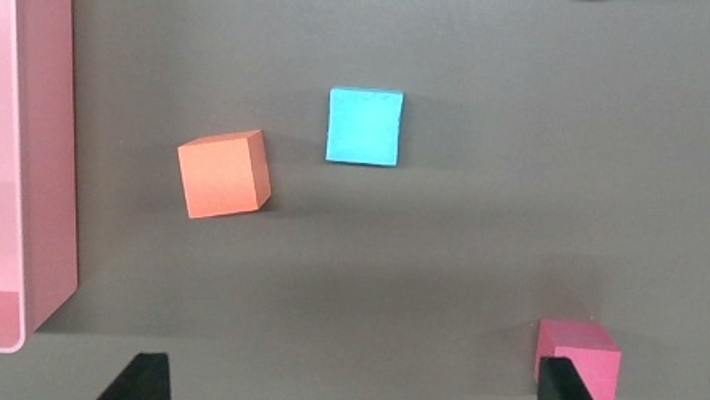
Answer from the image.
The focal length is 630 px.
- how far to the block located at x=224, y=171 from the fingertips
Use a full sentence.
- The distance separating the block located at x=224, y=171 from the fingertips is 378 millimeters.
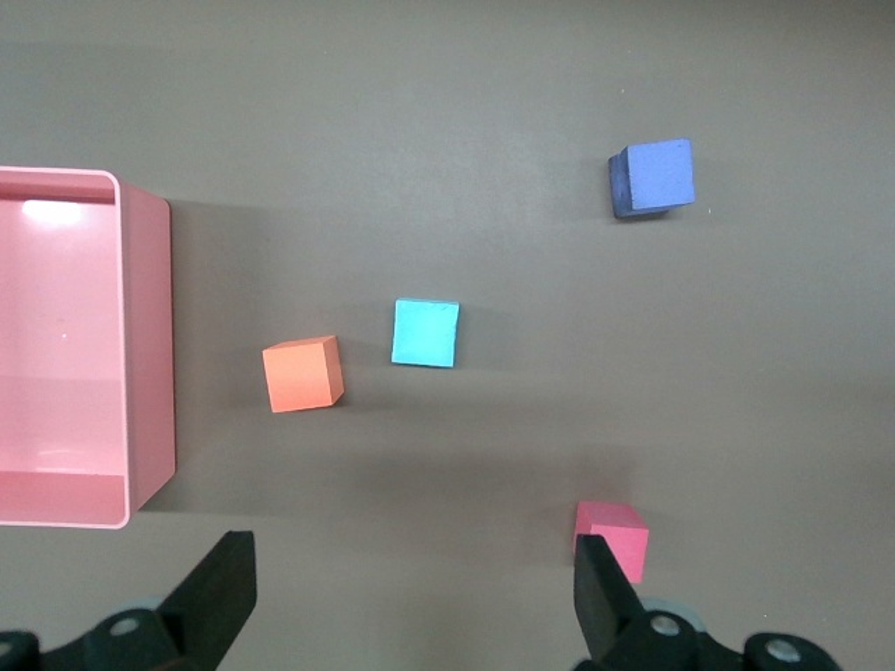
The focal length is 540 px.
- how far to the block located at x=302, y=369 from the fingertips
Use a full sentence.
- The distance separating the block located at x=302, y=369 from the fingertips is 376 millimeters.
